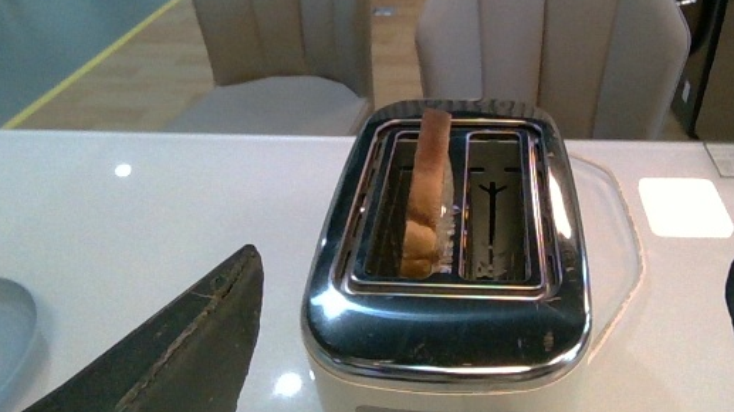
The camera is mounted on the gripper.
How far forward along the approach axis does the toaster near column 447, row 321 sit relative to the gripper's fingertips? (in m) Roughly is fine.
0.12
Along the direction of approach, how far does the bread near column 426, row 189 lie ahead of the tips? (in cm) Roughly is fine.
19
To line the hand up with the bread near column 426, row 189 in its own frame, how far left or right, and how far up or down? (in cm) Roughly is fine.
left 2; down 12
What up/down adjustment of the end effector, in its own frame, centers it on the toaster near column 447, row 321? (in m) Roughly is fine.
down 0.15
